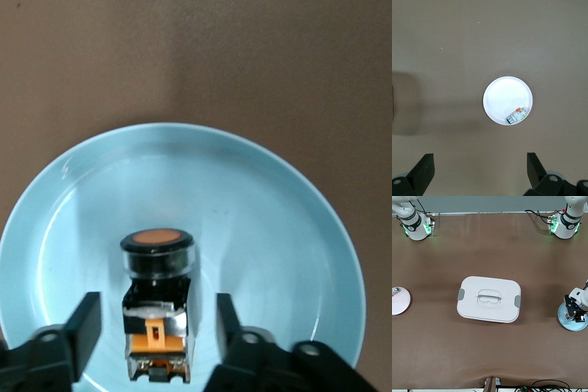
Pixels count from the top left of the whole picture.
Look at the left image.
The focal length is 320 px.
Ranking the switch at <157, 304> and the blue plate at <281, 237> by depth, the farther comes out as the blue plate.
As for the surface at <38, 257> and the surface at <353, 257>, the farther away is the surface at <38, 257>.
The surface at <22, 291> appears at a camera distance of 17.0 centimeters.
